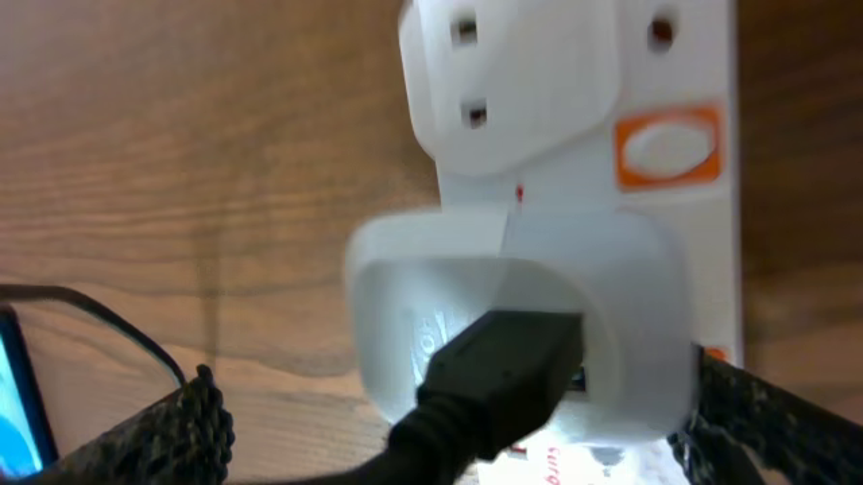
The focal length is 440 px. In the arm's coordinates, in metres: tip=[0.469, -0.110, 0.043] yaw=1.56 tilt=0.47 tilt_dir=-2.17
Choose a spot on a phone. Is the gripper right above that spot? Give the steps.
Phone: at (28, 449)
Where the gripper would land: (426, 401)
Offset right in the picture ≈ -0.317 m
Offset up in the picture ≈ -0.140 m
Picture right, in the arm's axes = (cos(yaw), sin(yaw)) = (cos(1.56), sin(1.56)) = (0.011, 1.000)
Picture up, in the arm's axes = (-sin(yaw), cos(yaw)) = (-1.000, 0.011)
Move = offset right * picture right + offset up * picture up = -0.317 * (0.011, 1.000) + (-0.140) * (-1.000, 0.011) = (0.137, -0.319) m
New position = tip + move = (0.469, -0.110) + (0.137, -0.319) = (0.606, -0.429) m
Length of the move = sqrt(0.137^2 + (-0.319)^2) = 0.347 m
Lined up (within 0.02 m)? 0.347 >= 0.02, so no
